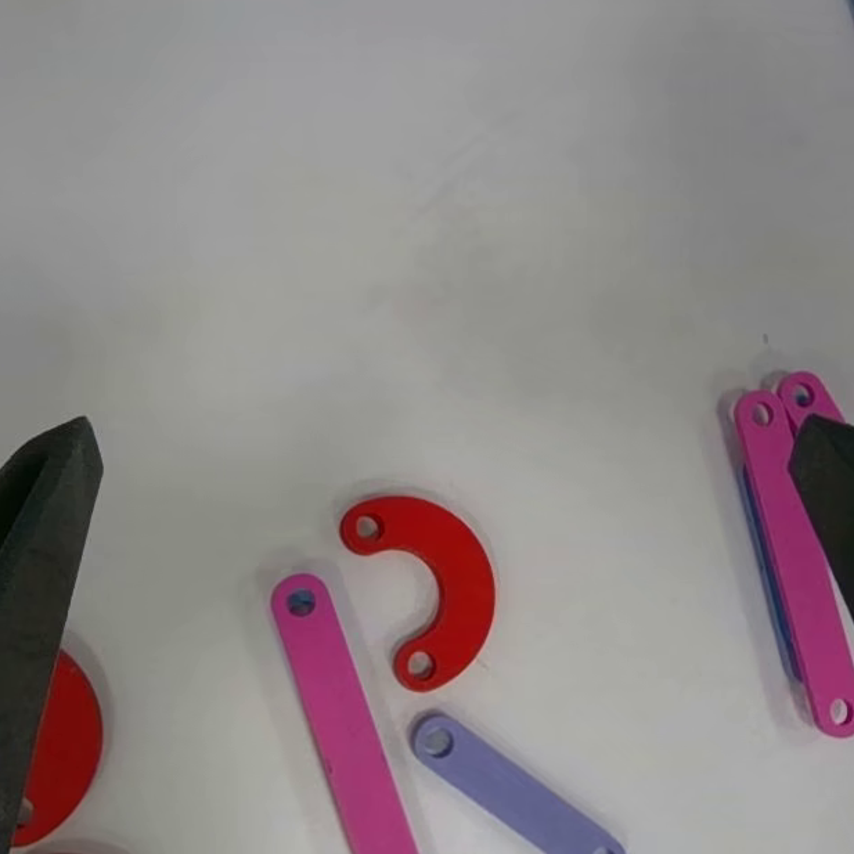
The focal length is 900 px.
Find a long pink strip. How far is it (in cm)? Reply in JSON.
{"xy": [763, 428], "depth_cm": 33.3}
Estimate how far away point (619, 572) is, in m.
0.33
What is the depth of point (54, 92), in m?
0.32
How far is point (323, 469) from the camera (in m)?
0.32
